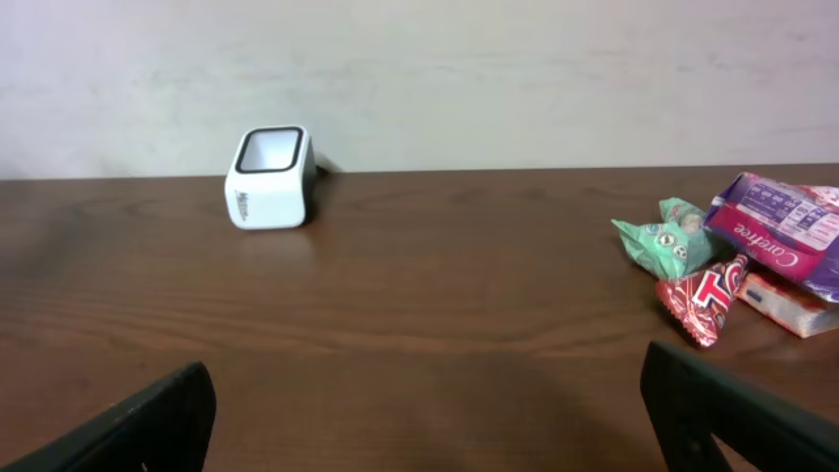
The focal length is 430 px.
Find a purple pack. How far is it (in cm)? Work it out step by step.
Pixel: (787, 234)
Opposite edges: (767, 267), (811, 187)
Span in pixels = √((811 − 767)² + (267 − 187)²) = 91 px
Real span ≈ 6.3 cm
Distance = focal length × real span ÷ span in pixels = 430 × 6.3 ÷ 91 = 29.8 cm
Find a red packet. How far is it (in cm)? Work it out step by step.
Pixel: (707, 300)
Opposite edges: (701, 271), (720, 330)
Span in pixels = √((720 − 701)² + (330 − 271)²) = 62 px
Real span ≈ 4.4 cm
Distance = focal length × real span ÷ span in pixels = 430 × 4.4 ÷ 62 = 30.5 cm
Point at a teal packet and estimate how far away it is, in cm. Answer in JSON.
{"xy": [671, 239], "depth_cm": 36.8}
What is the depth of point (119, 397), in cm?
30.3
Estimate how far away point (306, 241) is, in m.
0.47
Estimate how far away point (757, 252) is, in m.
0.32
